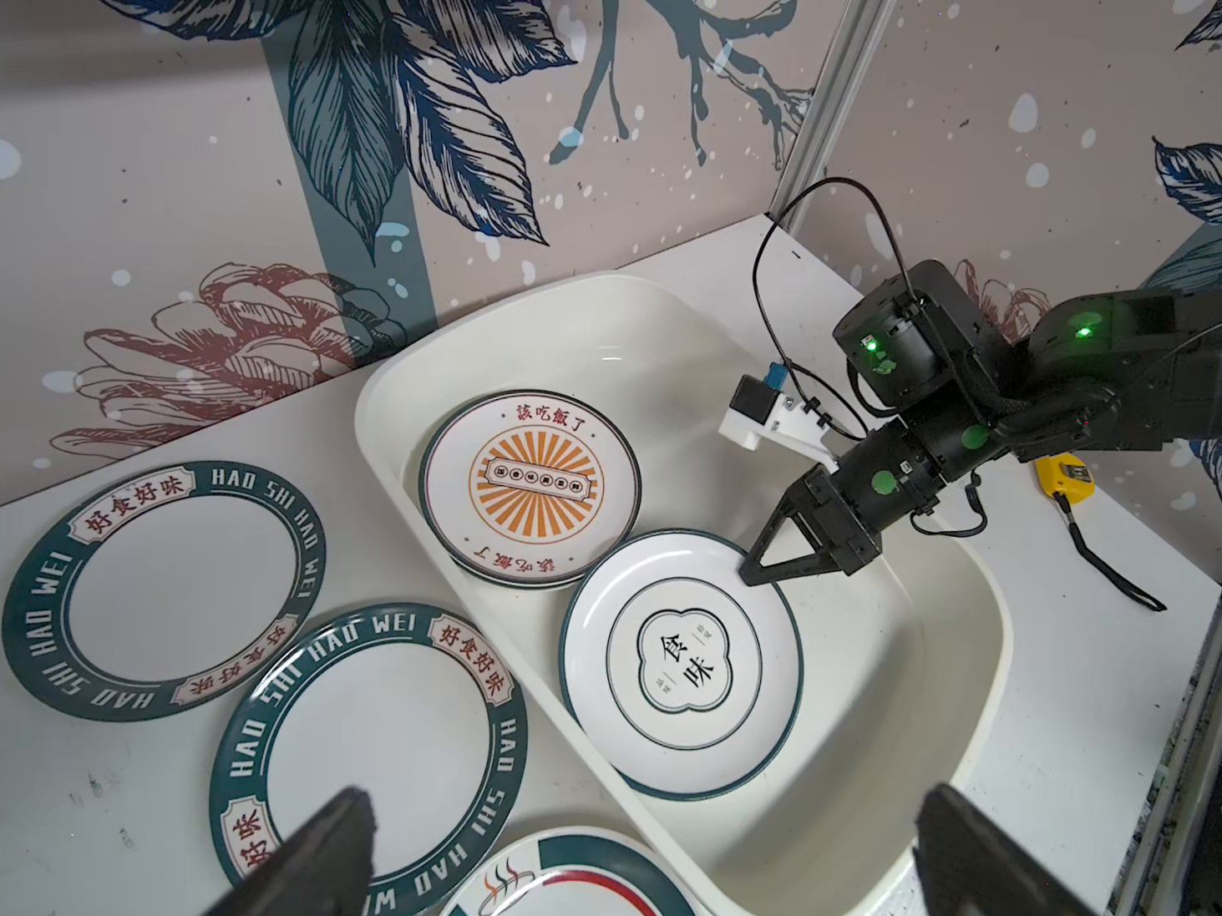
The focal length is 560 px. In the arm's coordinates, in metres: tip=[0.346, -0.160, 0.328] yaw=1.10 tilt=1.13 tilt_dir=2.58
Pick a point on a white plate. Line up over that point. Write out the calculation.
White plate: pixel (527, 468)
Going straight down, the gripper lands at: (546, 910)
Offset right in the picture: about -0.046 m
Offset up in the picture: about 0.292 m
Picture right, in the arm's axes = (cos(yaw), sin(yaw)) = (cos(1.10), sin(1.10)) = (0.454, 0.891)
Picture up, in the arm's axes = (-sin(yaw), cos(yaw)) = (-0.891, 0.454)
Move = offset right * picture right + offset up * picture up = -0.046 * (0.454, 0.891) + 0.292 * (-0.891, 0.454) = (-0.281, 0.092) m
New position = tip + move = (0.346, -0.160) + (-0.281, 0.092) = (0.065, -0.068) m
Length of the move = sqrt((-0.281)^2 + 0.092^2) = 0.296 m
Already lined up (within 0.02 m)? 0.296 >= 0.02, so no
